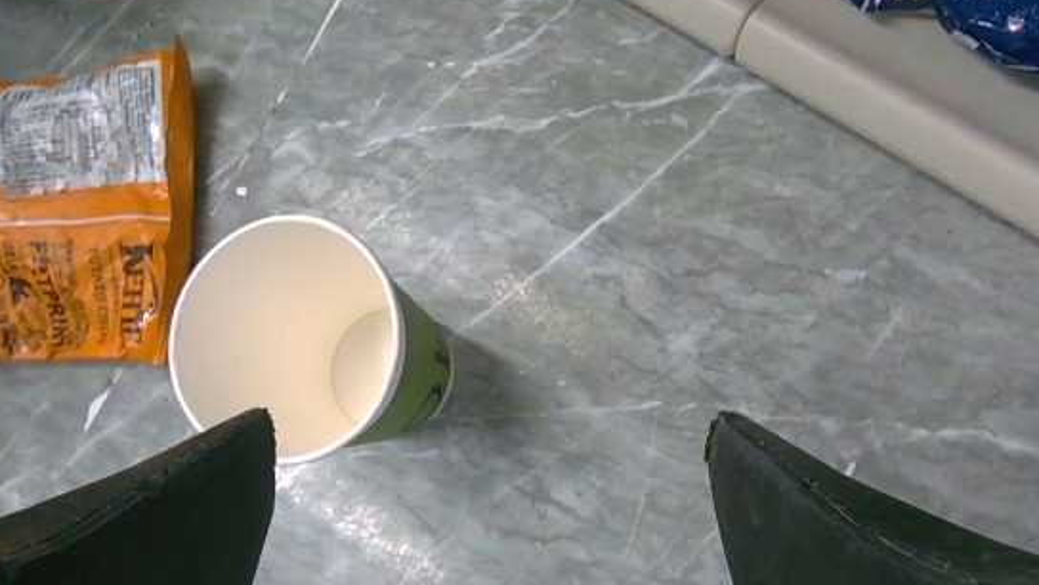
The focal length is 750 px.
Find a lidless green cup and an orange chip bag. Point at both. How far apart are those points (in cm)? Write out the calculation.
Lidless green cup: at (295, 325), depth ≈ 32.9 cm
Orange chip bag: at (42, 195), depth ≈ 39.0 cm
Offset across the image ≈ 16.7 cm
Depth offset = 39.0 − 32.9 = 6.1 cm
Distance = √(offset across the image² + depth offset²) = √(16.7² + 6.1²) = 17.8 cm
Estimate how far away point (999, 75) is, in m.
0.30
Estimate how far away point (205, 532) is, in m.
0.12
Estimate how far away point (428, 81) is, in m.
0.39
